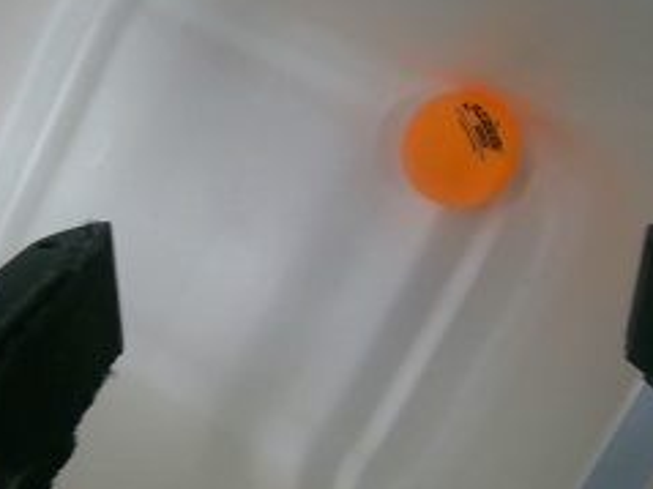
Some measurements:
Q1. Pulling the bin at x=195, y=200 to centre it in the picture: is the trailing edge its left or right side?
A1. left

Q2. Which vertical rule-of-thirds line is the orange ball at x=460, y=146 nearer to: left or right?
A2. right

